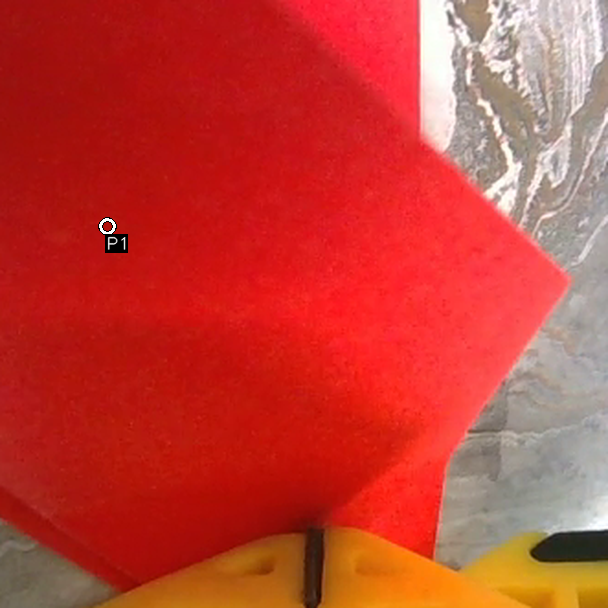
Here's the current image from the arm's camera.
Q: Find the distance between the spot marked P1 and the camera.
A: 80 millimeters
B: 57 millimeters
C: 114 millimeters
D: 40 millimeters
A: B: 57 millimeters
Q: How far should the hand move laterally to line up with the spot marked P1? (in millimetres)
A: 16 millimeters to the left
